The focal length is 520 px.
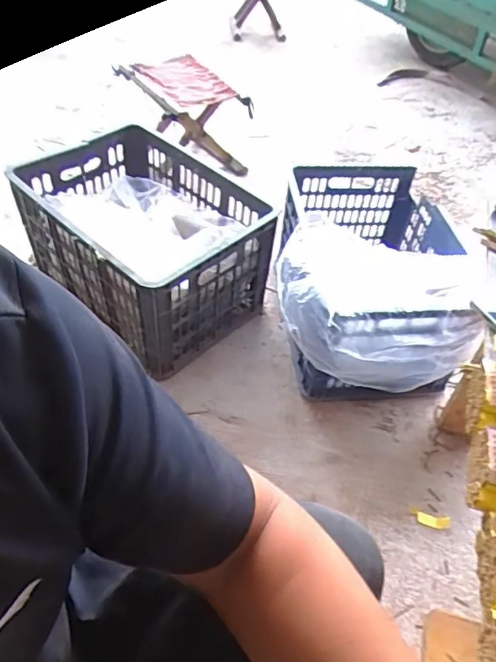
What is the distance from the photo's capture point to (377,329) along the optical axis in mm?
933

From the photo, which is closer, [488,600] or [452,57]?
[488,600]

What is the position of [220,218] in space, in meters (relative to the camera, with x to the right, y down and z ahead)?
(-0.062, -0.255, 1.193)

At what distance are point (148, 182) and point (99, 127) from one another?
1.01 m

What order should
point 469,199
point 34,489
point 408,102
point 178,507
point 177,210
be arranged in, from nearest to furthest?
point 34,489 < point 178,507 < point 177,210 < point 469,199 < point 408,102

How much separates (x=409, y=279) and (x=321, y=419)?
0.33 m

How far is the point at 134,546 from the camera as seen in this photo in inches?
12.01

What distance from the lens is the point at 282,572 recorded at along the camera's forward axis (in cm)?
32.7

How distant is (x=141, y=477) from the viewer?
28.7cm

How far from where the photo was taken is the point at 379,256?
1.00 metres

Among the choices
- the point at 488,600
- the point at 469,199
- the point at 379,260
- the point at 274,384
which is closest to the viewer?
the point at 488,600

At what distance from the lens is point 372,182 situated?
1221 mm

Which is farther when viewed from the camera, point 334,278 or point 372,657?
point 334,278

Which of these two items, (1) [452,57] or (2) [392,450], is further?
(1) [452,57]

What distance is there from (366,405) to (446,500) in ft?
0.76

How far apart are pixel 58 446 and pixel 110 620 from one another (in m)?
0.27

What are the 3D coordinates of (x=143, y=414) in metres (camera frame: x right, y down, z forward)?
(-0.058, 0.046, 0.292)

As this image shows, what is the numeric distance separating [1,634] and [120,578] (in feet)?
0.58

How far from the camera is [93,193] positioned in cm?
124.7

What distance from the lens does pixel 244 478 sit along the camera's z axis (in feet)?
1.17

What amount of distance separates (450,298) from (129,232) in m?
0.71

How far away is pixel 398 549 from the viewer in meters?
0.92

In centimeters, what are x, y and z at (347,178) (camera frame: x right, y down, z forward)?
(23.0, -35.4, 121.5)
